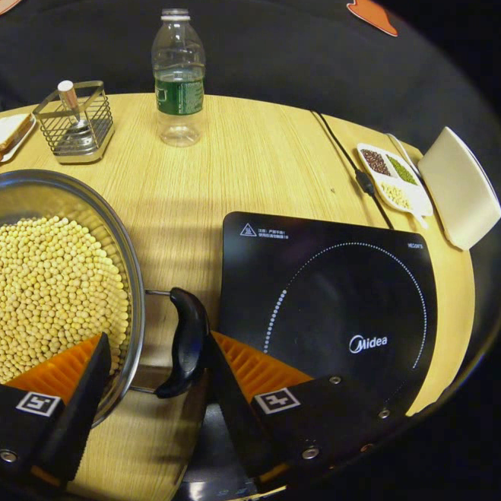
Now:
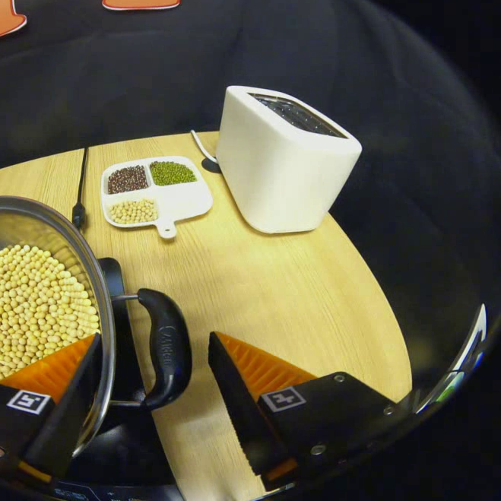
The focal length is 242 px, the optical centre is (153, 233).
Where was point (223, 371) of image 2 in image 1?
on the gripper
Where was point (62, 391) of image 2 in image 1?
on the gripper
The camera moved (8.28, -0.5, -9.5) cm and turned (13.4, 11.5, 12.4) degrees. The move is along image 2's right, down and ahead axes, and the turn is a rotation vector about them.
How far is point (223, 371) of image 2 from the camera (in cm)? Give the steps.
Match in image 1: it moves with the camera, so can't triangulate
Depth by eye ≈ 11.3 cm
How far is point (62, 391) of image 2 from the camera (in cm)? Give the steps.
Match in image 1: it moves with the camera, so can't triangulate
Depth by eye ≈ 8.0 cm
